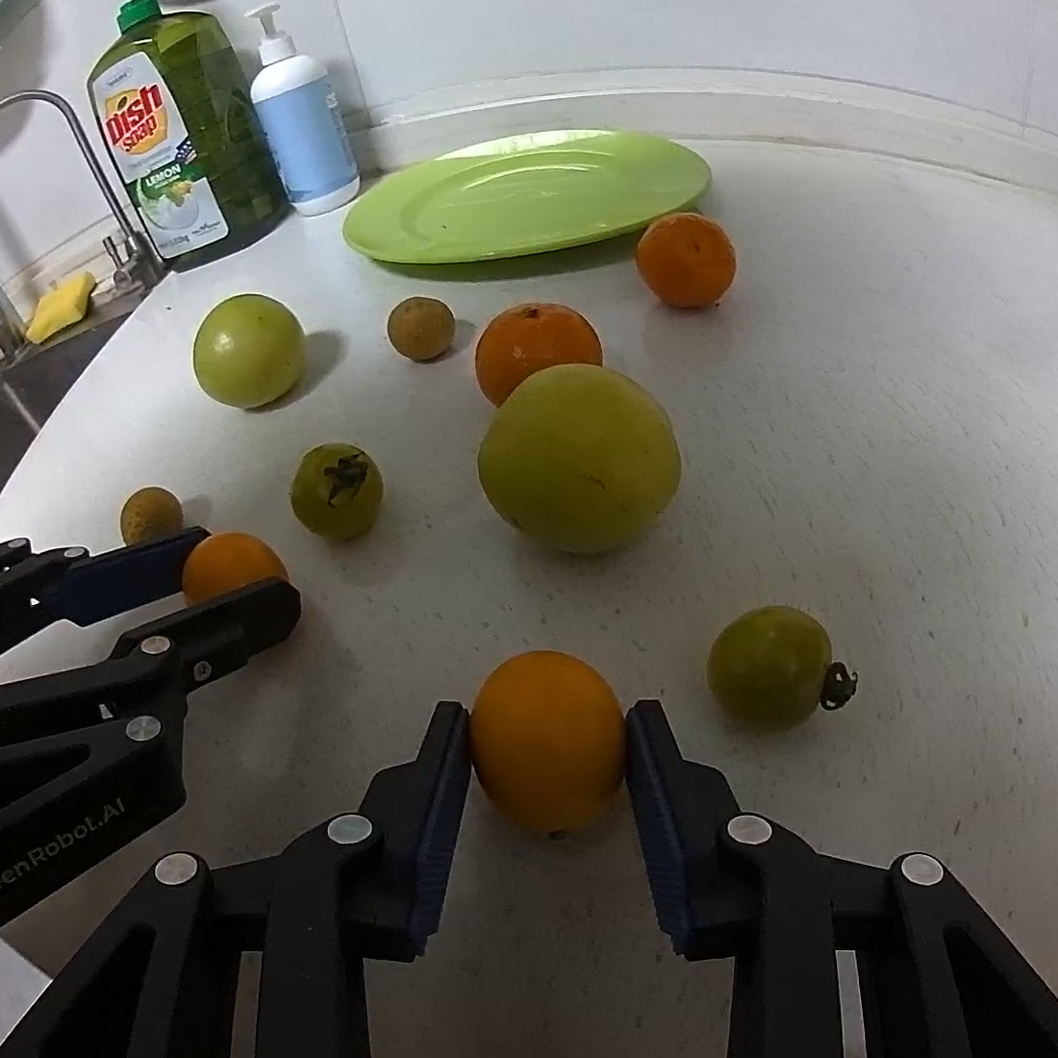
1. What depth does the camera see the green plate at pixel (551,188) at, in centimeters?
32.1 cm
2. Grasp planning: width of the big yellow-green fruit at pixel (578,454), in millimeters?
47 mm
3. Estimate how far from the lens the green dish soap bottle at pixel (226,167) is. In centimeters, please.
32.3 cm
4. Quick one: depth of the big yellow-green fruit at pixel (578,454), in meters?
0.134 m
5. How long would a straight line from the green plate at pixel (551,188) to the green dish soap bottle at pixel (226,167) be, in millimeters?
248 mm
